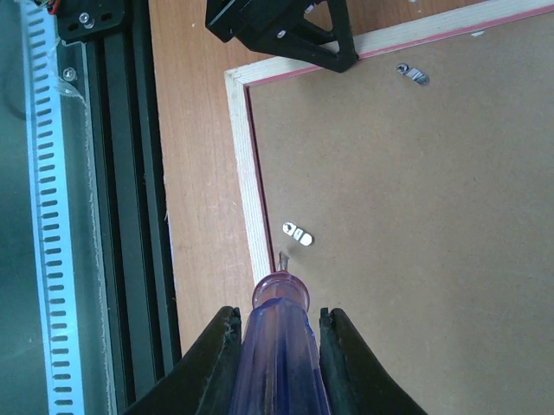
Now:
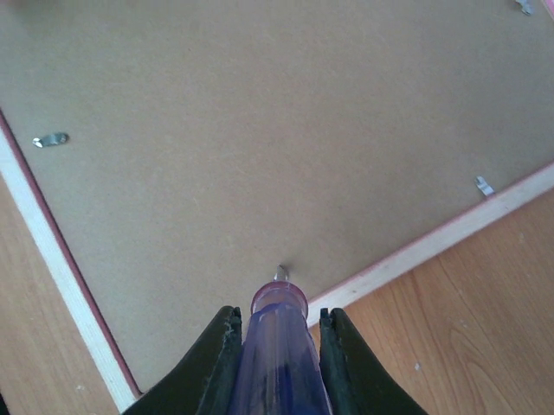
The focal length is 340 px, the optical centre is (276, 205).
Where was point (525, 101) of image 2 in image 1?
out of view
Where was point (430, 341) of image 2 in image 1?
out of view
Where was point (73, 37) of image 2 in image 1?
[350, 128]
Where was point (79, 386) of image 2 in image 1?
out of view
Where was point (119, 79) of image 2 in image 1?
[385, 187]
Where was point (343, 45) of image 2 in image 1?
out of view
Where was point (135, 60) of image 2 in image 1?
[408, 171]
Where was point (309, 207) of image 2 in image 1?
out of view
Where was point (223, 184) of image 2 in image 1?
[462, 339]
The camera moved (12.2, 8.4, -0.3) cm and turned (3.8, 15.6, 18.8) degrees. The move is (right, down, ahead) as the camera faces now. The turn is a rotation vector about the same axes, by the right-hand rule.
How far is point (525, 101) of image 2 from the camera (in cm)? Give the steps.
In image 1: out of view, so can't triangulate
Depth by eye ≈ 26.1 cm
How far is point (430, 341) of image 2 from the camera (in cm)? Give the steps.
In image 1: out of view, so can't triangulate
Depth by eye ≈ 25.2 cm
